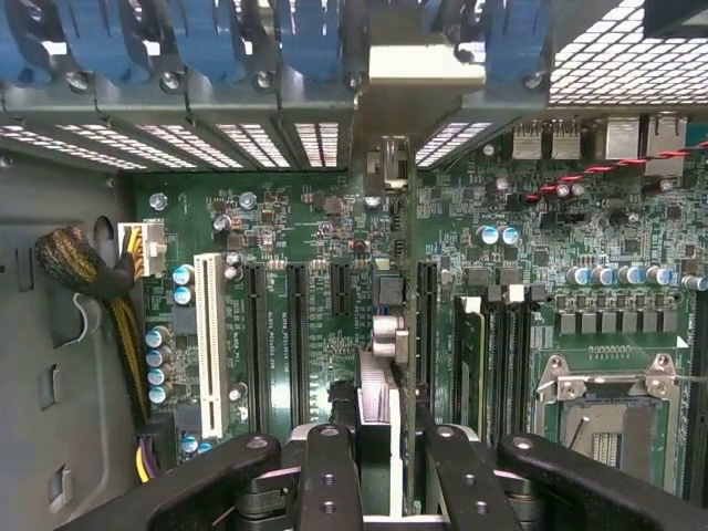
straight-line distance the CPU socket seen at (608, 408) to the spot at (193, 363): 209mm.
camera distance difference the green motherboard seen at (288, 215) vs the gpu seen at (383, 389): 79mm.
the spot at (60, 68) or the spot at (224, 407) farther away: The spot at (224, 407).
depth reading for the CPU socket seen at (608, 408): 219mm.
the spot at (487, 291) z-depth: 198mm.
